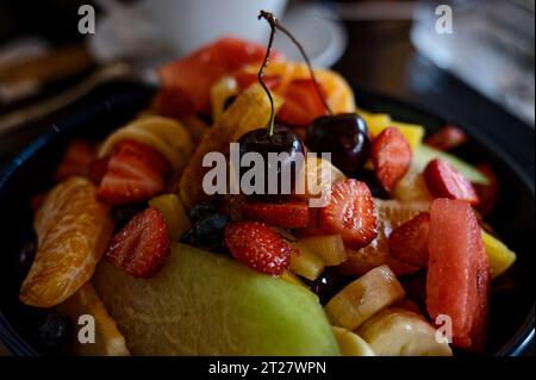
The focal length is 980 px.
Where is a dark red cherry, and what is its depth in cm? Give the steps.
Location: (275, 147)
Opposite edges: (247, 132), (297, 170)
Apparent size = sqrt((297 - 247)**2 + (170 - 132)**2) = 63 px
Physical size ~ 2.2 cm
Distance from the camera = focal length * physical size / apparent size = 980 * 2.2 / 63 = 34.2 cm
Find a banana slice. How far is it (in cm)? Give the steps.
Location: (402, 335)
Opposite edges: (359, 328), (449, 347)
Apparent size = sqrt((449 - 359)**2 + (347 - 328)**2) = 92 px
Physical size ~ 3.1 cm
Distance from the camera = focal length * physical size / apparent size = 980 * 3.1 / 92 = 33.0 cm
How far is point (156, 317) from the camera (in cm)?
33.3
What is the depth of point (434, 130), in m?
0.44
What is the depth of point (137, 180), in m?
0.37
